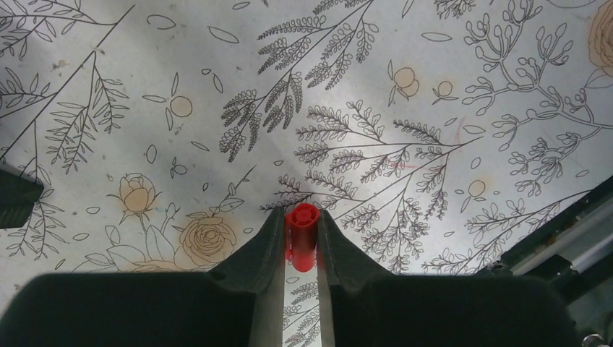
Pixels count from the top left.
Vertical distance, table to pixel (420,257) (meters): 0.000
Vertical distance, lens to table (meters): 0.141
